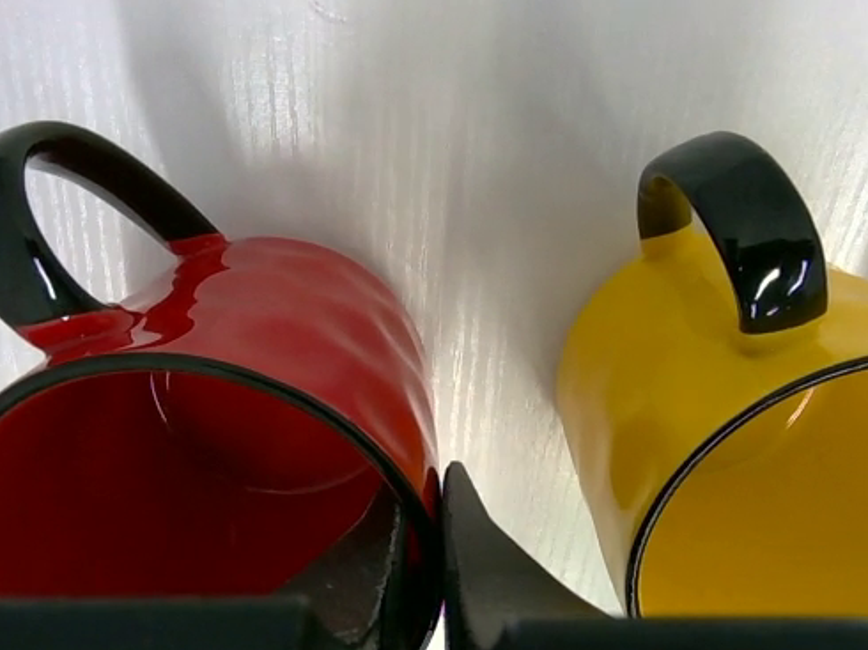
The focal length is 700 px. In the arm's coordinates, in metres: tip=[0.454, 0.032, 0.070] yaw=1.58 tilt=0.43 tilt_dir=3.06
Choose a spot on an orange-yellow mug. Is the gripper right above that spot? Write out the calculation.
Orange-yellow mug: pixel (778, 424)
Going straight down, the gripper lands at: (418, 383)
Gap right in the image ≈ 0.108 m
Gap up in the image ≈ -0.018 m
Image right, in the arm's axes = (cos(yaw), sin(yaw)) = (cos(1.58), sin(1.58)) = (-0.009, 1.000)
Image up, in the arm's axes = (-sin(yaw), cos(yaw)) = (-1.000, -0.009)
Move = gap right × image right + gap up × image up = 0.108 × (-0.009, 1.000) + (-0.018) × (-1.000, -0.009) = (0.017, 0.108) m
Goal = tip + move = (0.454, 0.032) + (0.017, 0.108) = (0.471, 0.140) m
Length of the move = √(0.017² + 0.108²) = 0.109 m
Lined up (within 0.02 m)? 0.109 ≥ 0.02, so no
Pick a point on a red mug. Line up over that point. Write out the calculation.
Red mug: pixel (215, 424)
Going straight down, the gripper lands at: (418, 383)
Gap right in the image ≈ -0.054 m
Gap up in the image ≈ -0.006 m
Image right, in the arm's axes = (cos(yaw), sin(yaw)) = (cos(1.58), sin(1.58)) = (-0.009, 1.000)
Image up, in the arm's axes = (-sin(yaw), cos(yaw)) = (-1.000, -0.009)
Move = gap right × image right + gap up × image up = -0.054 × (-0.009, 1.000) + (-0.006) × (-1.000, -0.009) = (0.006, -0.054) m
Goal = tip + move = (0.454, 0.032) + (0.006, -0.054) = (0.460, -0.022) m
Length of the move = √(0.006² + (-0.054)²) = 0.054 m
Lined up to begin with (within 0.02 m)? 0.054 ≥ 0.02, so no
